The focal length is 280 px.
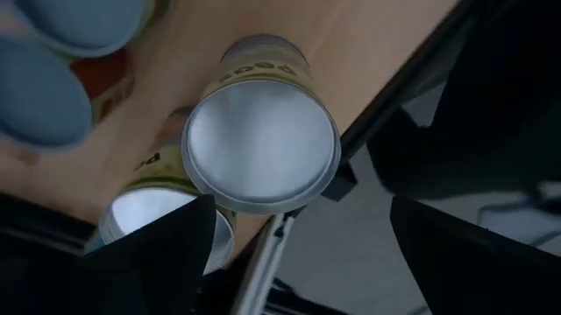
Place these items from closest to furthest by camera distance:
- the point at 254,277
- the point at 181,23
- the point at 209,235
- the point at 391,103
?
the point at 209,235
the point at 181,23
the point at 391,103
the point at 254,277

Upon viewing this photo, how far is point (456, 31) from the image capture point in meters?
0.191

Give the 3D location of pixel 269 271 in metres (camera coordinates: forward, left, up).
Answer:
(0.261, 0.012, -0.103)

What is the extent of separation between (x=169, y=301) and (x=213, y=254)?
8.5 cm

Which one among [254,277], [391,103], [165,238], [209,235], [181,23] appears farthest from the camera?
[254,277]

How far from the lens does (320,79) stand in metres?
0.206

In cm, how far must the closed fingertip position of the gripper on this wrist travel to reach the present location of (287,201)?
3.2

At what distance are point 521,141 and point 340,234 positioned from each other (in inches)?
7.21

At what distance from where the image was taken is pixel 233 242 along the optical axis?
0.154 m

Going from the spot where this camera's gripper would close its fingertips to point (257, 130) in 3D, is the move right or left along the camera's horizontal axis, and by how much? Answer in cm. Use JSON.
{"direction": "left", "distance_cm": 2.1}

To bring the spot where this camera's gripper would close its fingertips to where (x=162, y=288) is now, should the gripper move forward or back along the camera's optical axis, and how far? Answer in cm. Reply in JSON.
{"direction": "back", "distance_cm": 4.2}

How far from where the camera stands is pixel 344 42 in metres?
0.192

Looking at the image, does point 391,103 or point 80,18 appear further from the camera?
point 391,103

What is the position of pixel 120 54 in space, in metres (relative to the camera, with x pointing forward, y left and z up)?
(0.179, 0.103, 0.067)

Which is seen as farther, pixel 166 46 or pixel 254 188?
pixel 166 46

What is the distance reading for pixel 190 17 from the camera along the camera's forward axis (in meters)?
0.177

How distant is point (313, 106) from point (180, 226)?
0.069m

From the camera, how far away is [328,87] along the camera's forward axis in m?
0.209

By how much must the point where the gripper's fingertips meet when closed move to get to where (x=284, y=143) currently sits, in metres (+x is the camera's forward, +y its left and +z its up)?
(0.015, 0.009, 0.026)

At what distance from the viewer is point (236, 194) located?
0.136 metres

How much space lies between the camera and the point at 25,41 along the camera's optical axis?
132mm

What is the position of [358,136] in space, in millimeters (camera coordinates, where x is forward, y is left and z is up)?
(234, -63, 20)

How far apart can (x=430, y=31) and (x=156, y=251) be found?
211mm

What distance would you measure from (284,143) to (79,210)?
0.236 meters

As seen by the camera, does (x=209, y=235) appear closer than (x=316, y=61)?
Yes

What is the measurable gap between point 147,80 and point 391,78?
17.5 cm

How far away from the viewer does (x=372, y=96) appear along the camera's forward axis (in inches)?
8.49
